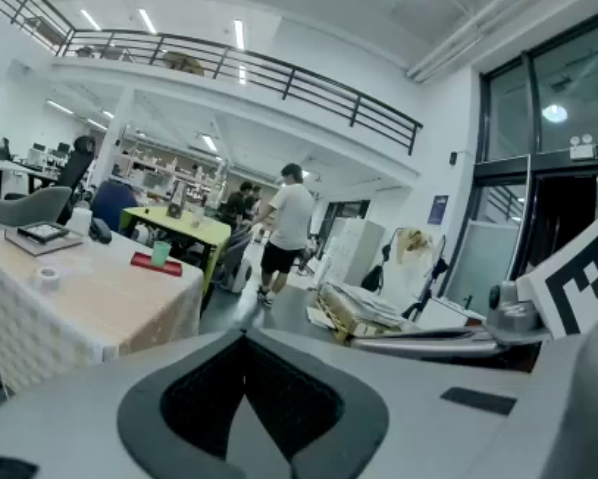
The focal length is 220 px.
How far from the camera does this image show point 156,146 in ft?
10.344

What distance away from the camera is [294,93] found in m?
3.413

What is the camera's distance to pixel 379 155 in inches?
148.40

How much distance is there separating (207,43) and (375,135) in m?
3.471

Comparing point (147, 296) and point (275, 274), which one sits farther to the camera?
point (275, 274)

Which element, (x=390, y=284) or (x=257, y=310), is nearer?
(x=257, y=310)

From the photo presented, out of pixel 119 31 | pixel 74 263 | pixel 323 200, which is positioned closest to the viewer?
pixel 74 263

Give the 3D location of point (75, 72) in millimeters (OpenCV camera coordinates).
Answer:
(-3971, -3180, 2084)

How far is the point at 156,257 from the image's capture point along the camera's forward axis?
26.32 inches

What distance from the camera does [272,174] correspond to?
16.866 ft

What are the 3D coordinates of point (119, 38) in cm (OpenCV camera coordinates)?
(-314.3, -387.6, 229.7)

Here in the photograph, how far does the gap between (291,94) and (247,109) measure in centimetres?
85.3

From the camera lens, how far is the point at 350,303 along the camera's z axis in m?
2.623

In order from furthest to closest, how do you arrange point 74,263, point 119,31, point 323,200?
point 323,200, point 119,31, point 74,263

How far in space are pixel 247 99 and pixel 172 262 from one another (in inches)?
126.89

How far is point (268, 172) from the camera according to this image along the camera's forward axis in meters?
5.154

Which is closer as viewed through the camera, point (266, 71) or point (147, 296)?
point (147, 296)

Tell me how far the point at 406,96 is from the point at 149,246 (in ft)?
17.216

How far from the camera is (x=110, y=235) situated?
66.3cm

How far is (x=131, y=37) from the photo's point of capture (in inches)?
94.73

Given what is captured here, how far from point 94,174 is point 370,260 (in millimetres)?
5323

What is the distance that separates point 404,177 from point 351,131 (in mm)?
1284

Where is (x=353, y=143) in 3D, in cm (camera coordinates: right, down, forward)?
(96.8, -160.1, 362.1)
